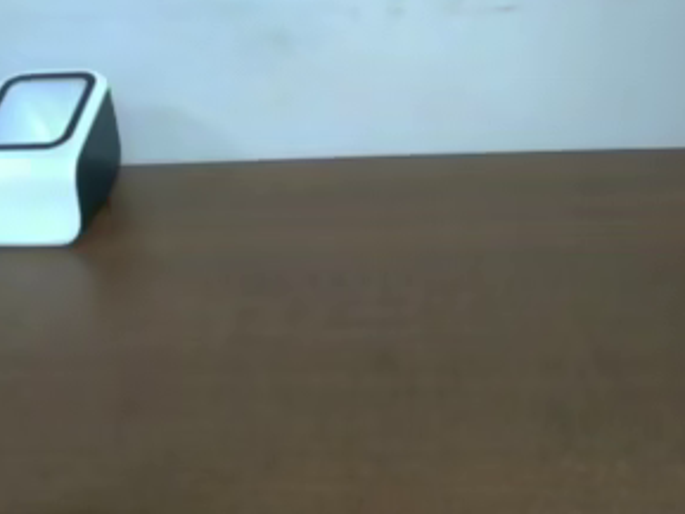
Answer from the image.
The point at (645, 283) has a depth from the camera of 444 millimeters.
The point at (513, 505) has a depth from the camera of 312 millimeters.
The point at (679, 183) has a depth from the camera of 553 millimeters.
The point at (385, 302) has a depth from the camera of 446 millimeters.
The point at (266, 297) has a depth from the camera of 457 millimeters.
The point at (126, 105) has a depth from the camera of 622 millimeters.
